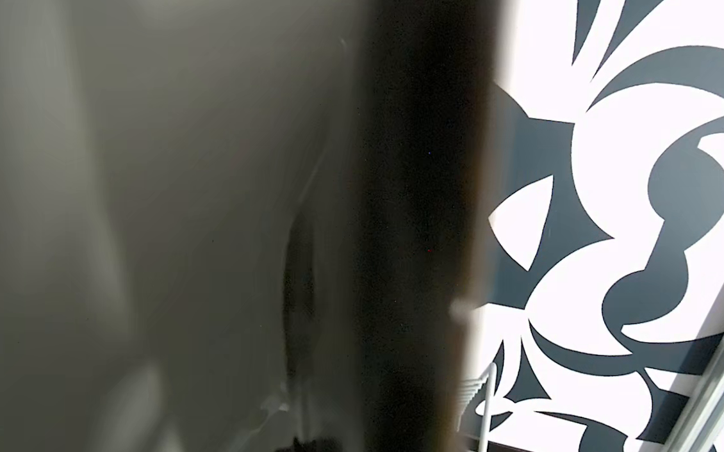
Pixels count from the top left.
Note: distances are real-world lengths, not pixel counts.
From the point at (599, 260) to the point at (652, 27) it is 0.234 m.
The camera depth at the point at (667, 431) is 0.570 m.
The estimated distance from the point at (642, 250) to the point at (667, 431) is 0.267 m.
From the viewpoint, the point at (642, 250) is farther than the point at (652, 27) by approximately 0.089 m.
The distance from the point at (501, 326) to the point at (618, 22) is 0.354 m.
The distance between the lens and the point at (578, 244) is 0.497 m.
